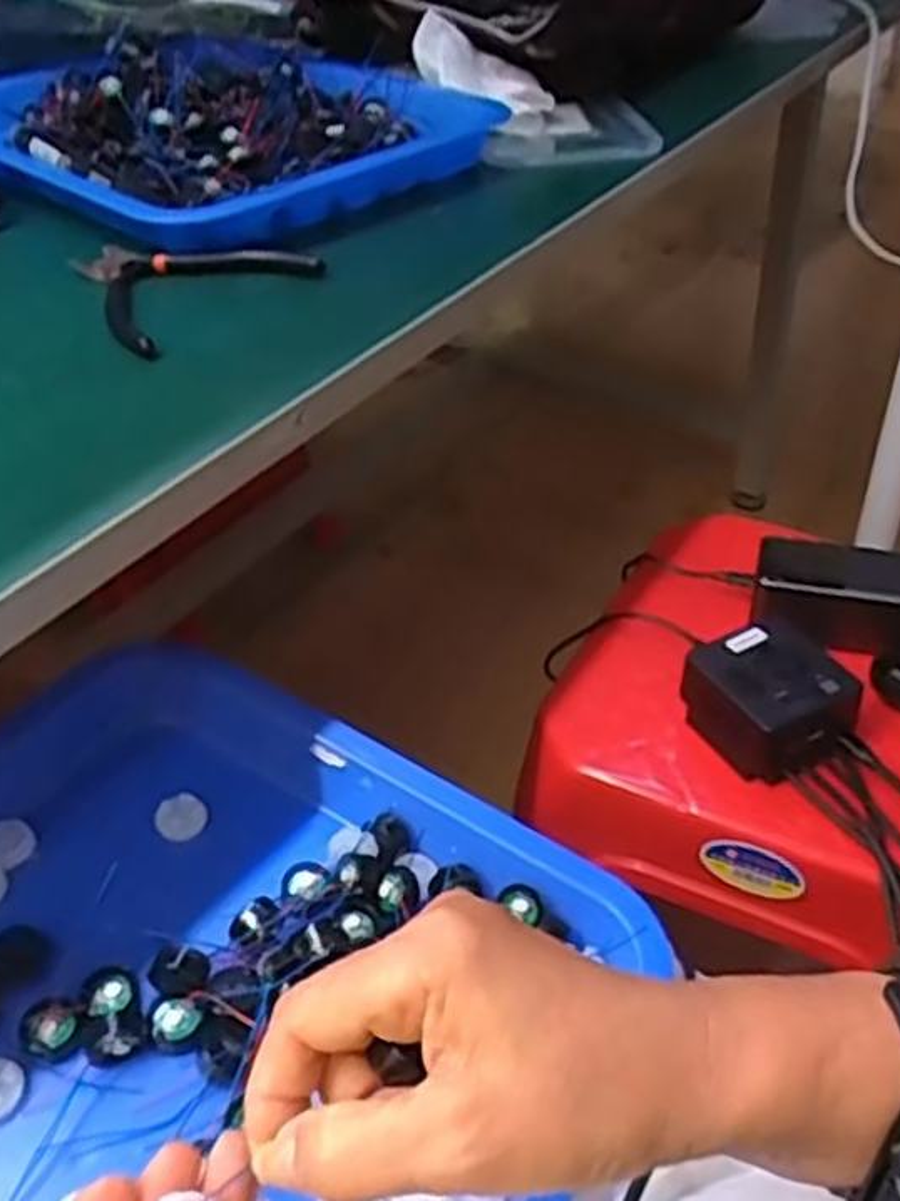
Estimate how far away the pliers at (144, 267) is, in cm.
52.6
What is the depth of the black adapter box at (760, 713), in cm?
63.1
